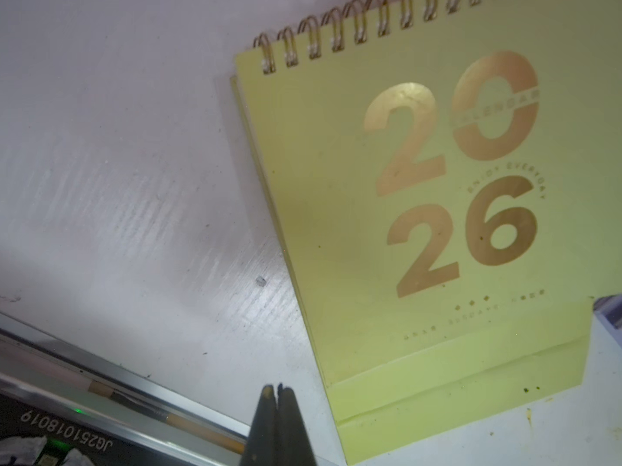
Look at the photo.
Judging by eye, the point at x=69, y=377 is 124 millimeters from the camera.
The front-to-back separation from the point at x=120, y=269 back to the point at x=396, y=345 is 25 millimeters.
The point at x=358, y=231 lies at a distance from the point at x=444, y=17 of about 72 millimeters.
The estimated depth of the point at x=302, y=143 from the camera is 106 millimeters.
Judging by eye, the point at x=358, y=231 is 119 millimeters from the camera.
Of the point at x=231, y=352 and the point at x=444, y=17, the more distant from the viewpoint is the point at x=231, y=352.
Taking depth into account, the point at x=120, y=269 and the point at x=231, y=352 are 64 millimeters apart.
